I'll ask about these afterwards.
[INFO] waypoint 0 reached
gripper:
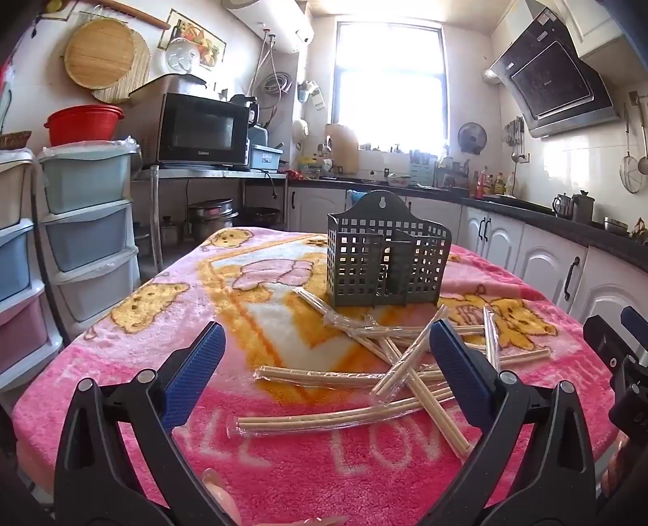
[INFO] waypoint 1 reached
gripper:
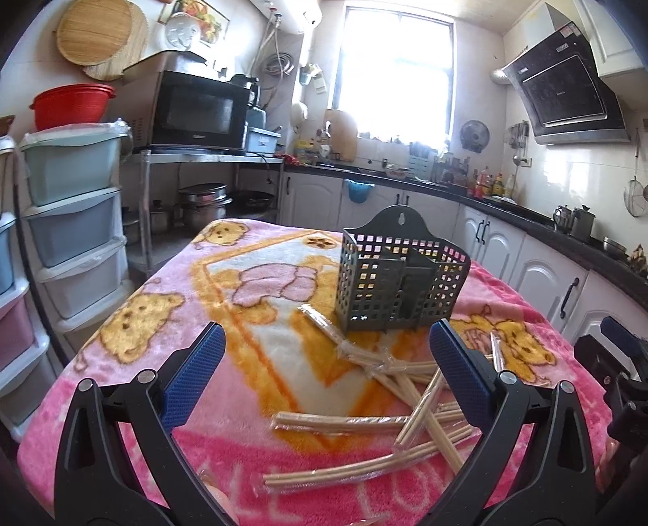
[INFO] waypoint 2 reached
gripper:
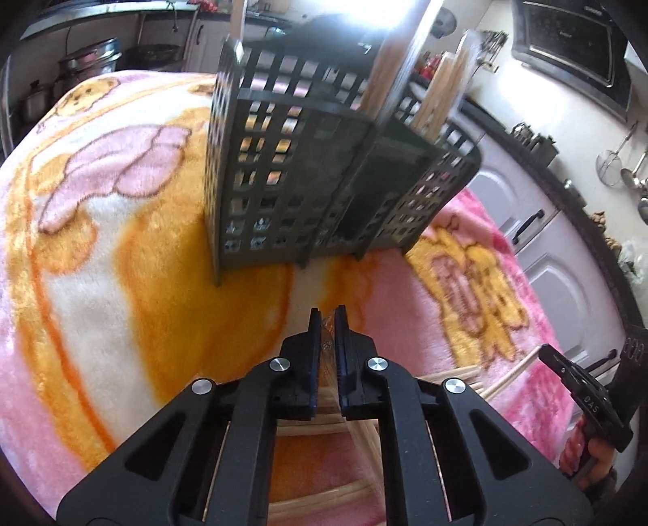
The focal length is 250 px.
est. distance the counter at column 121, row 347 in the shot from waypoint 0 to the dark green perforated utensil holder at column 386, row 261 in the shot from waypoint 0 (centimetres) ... 35.8
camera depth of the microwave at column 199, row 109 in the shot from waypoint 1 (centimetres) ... 66.2
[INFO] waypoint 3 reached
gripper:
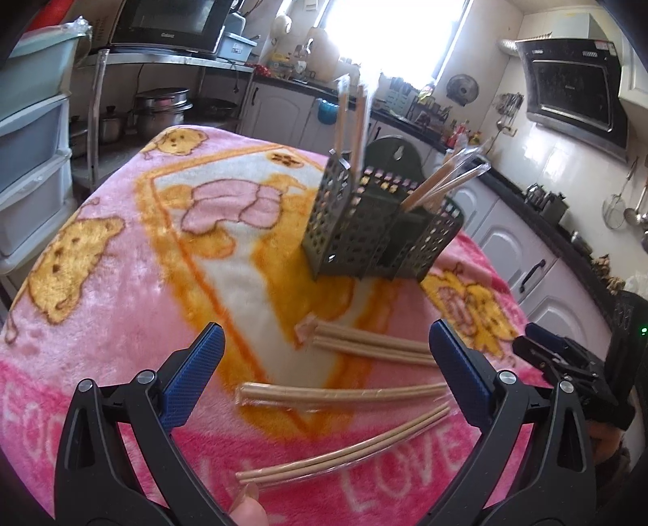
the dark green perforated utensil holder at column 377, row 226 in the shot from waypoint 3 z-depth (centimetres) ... 25.1
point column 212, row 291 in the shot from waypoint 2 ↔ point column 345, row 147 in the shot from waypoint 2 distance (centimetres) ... 10.4
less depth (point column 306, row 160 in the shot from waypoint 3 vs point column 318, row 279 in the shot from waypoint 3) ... point column 318, row 279 in the shot from waypoint 3
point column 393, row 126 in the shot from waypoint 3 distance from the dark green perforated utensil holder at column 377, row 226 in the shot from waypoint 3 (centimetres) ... 143.0
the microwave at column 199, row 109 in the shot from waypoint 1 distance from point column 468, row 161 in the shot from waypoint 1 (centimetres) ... 207.7
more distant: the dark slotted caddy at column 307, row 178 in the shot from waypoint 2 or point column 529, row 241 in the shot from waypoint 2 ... point column 529, row 241 in the shot from waypoint 2
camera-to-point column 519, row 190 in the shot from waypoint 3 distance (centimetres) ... 106.0
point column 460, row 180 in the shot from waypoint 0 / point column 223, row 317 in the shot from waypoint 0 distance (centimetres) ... 214.1
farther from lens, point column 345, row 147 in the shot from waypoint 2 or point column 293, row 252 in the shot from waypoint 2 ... point column 293, row 252 in the shot from waypoint 2
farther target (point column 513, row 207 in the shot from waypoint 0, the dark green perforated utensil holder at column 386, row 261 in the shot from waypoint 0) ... point column 513, row 207 in the shot from waypoint 0
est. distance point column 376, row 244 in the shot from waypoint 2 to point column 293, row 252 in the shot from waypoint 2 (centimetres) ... 7.6
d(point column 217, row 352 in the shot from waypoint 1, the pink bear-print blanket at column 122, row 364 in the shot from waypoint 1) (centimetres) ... 20.5
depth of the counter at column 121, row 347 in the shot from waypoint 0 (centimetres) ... 19.7
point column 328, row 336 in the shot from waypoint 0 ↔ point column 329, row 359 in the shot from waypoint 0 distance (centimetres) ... 4.1
